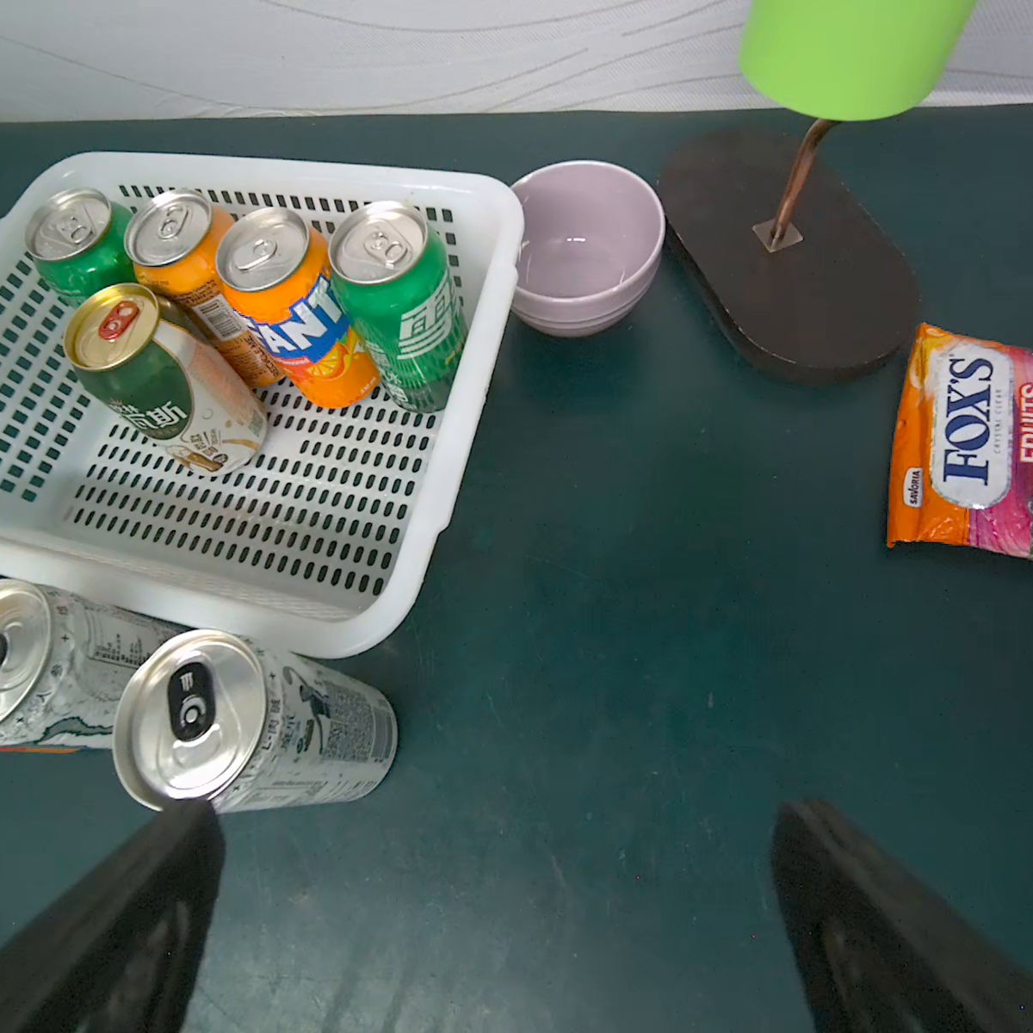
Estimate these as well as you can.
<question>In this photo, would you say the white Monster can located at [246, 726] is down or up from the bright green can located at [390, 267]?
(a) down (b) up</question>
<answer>a</answer>
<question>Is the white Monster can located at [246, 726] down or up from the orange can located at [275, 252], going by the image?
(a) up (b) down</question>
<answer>b</answer>
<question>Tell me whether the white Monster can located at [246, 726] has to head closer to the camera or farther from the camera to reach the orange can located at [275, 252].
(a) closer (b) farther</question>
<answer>b</answer>
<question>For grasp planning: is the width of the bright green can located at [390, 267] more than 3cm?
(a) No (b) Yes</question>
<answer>b</answer>
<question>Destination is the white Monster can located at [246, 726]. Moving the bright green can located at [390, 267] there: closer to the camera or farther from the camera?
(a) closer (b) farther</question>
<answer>a</answer>
